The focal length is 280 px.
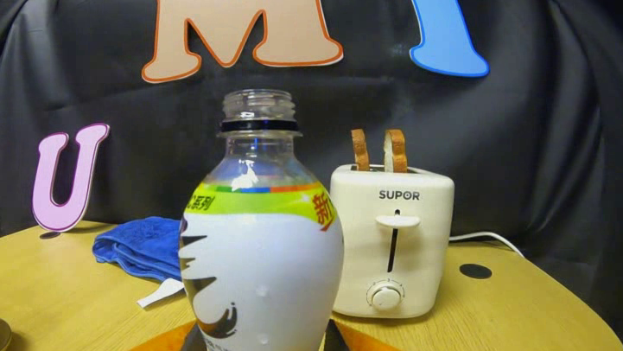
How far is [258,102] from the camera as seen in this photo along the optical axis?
0.098m

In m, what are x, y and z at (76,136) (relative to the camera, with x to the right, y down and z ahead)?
(-0.615, -0.146, 0.545)

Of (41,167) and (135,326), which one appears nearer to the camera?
(135,326)

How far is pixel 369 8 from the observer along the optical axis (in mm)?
479

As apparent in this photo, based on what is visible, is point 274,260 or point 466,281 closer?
point 274,260

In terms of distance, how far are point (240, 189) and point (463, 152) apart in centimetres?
57.3

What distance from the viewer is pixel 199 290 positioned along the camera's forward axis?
0.265 feet

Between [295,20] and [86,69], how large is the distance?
536 mm

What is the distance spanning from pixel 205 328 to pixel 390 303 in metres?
0.208

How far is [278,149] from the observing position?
0.329 ft

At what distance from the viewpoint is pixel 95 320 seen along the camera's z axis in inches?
7.69

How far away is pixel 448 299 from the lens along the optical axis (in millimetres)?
296

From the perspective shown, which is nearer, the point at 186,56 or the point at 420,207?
the point at 420,207

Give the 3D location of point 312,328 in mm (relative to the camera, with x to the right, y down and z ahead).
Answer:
(2, 65, 91)

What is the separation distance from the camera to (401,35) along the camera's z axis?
50.0cm

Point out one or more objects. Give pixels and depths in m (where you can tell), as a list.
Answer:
- toaster [392,244]: 0.243 m
- water bottle [262,279]

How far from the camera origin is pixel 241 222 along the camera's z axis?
0.263ft

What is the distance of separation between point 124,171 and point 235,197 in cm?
62.6
